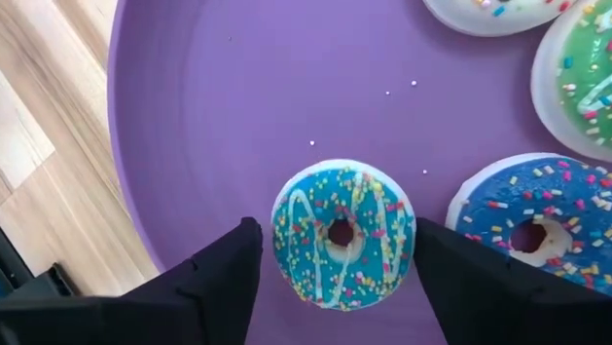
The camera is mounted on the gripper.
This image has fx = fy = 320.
camera range to the blue-iced donut at 528,232 ... 9.2 cm.
the green-iced donut at 584,88 distance from lens ... 8.1 cm.
the teal-iced donut at 342,235 distance to camera ... 10.3 cm.
viewer distance to the purple plate at 219,105 ... 11.2 cm.
true distance the teal-iced donut at 342,235 to the green-iced donut at 584,88 ... 7.7 cm.
